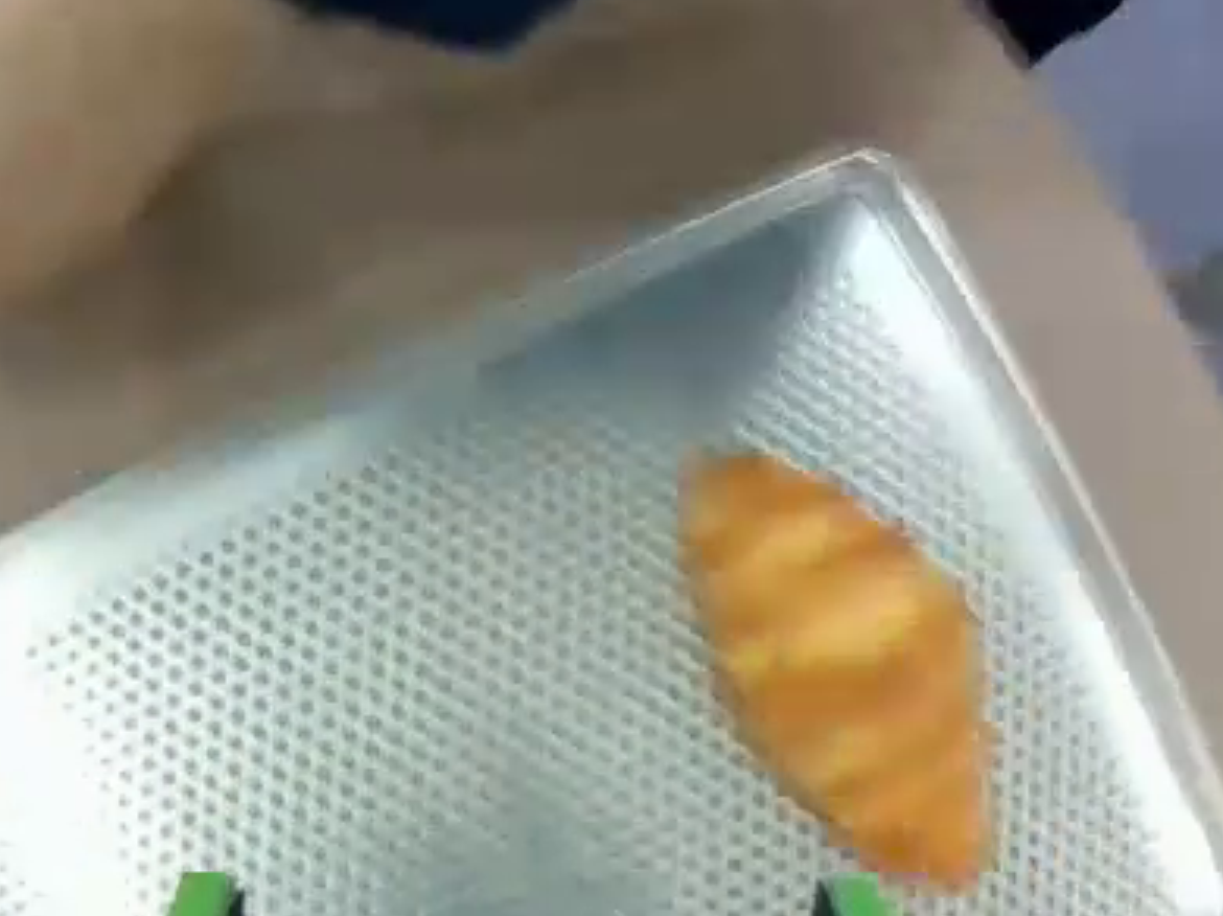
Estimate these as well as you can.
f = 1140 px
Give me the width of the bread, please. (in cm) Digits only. 7.3
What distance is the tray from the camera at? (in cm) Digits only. 33.5
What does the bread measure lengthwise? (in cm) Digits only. 12.6
